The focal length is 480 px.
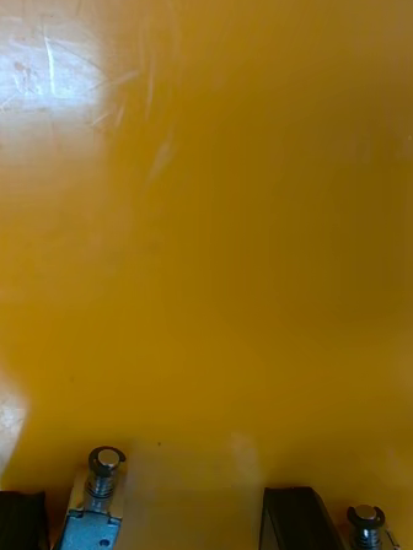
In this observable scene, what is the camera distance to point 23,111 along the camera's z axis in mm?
72

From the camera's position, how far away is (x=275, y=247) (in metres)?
0.082

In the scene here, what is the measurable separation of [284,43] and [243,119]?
0.039 feet

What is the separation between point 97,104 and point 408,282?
0.193ft

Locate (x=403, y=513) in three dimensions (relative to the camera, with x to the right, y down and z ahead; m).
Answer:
(0.041, 0.050, 0.103)

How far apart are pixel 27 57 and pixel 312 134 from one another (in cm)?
4.4

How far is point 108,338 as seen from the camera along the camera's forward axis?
86 millimetres

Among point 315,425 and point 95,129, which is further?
point 315,425

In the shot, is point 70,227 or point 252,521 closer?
point 70,227

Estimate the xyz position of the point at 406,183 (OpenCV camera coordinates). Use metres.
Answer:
(0.031, -0.014, 0.079)

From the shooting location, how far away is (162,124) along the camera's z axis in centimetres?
7.4

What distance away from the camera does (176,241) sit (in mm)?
80

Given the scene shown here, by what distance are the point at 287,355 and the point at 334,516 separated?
0.133 feet

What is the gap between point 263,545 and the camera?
9.8cm

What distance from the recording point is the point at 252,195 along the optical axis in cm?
7.8

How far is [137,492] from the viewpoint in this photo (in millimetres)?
98

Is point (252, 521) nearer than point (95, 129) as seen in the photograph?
No

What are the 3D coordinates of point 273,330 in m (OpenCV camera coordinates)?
(0.012, 0.010, 0.087)

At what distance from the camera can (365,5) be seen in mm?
70

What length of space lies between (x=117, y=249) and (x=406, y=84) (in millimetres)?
51

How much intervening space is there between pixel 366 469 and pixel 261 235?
5.4 centimetres
